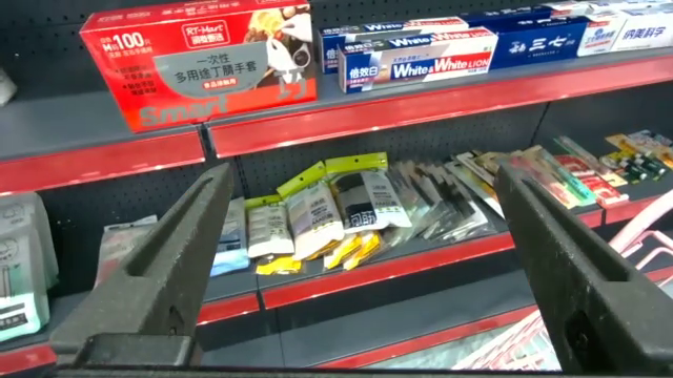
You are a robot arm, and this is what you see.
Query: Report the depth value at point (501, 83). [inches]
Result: Around 19.7 in.
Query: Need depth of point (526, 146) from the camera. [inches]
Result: 41.1 in, roughly.
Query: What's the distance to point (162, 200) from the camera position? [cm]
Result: Somewhere near 86.2 cm.
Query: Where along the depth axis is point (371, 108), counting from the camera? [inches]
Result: 18.5 in or so.
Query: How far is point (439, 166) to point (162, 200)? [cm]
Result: Roughly 72.2 cm.
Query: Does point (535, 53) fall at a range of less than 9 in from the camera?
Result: no
